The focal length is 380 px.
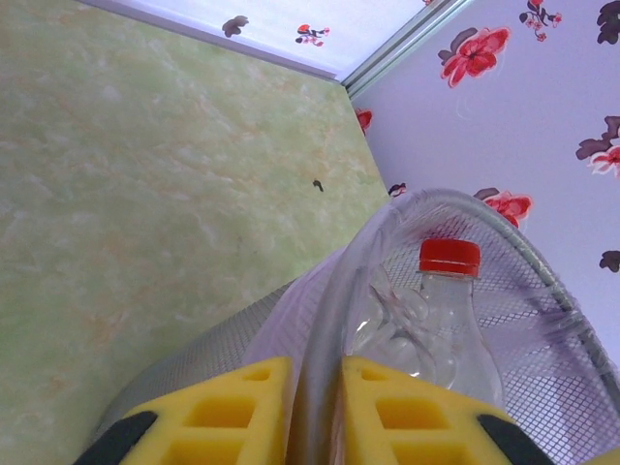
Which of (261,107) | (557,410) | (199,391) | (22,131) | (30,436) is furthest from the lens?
(261,107)

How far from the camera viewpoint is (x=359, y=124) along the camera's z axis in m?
0.740

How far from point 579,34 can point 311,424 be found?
0.696 m

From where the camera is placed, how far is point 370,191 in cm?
67.2

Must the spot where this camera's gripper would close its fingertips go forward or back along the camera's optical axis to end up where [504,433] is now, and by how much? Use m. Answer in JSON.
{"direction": "back", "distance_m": 0.036}

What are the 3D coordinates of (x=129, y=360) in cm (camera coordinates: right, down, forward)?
(-15.0, 10.7, 31.3)

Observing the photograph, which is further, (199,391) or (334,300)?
(334,300)

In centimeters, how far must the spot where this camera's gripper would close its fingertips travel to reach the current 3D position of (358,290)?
1.9

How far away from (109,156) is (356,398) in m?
0.378

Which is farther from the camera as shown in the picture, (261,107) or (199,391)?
(261,107)

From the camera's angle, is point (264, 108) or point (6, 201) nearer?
point (6, 201)

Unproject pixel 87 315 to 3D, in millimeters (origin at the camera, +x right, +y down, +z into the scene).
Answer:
(-180, 67, 305)

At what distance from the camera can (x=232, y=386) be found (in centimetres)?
7.4

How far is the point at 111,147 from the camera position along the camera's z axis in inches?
14.79

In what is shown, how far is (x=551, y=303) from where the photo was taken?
20.9cm

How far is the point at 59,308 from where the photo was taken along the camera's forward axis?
0.294 meters

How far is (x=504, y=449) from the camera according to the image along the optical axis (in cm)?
5.6

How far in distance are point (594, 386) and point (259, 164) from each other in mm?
415

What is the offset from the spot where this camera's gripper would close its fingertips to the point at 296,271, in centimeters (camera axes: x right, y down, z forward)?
(-1.8, 2.0, 38.3)

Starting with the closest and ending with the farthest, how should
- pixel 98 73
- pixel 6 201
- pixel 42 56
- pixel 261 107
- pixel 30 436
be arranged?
pixel 30 436, pixel 6 201, pixel 42 56, pixel 98 73, pixel 261 107

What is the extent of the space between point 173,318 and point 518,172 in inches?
22.39

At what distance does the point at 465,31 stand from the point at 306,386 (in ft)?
2.419

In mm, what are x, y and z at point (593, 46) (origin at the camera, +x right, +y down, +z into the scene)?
(406, -266, 541)

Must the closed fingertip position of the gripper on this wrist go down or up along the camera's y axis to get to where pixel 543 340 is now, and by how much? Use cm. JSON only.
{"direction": "down", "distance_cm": 3.0}

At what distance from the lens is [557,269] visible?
0.597m

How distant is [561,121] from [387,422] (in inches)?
25.84

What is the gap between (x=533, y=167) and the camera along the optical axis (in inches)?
23.87
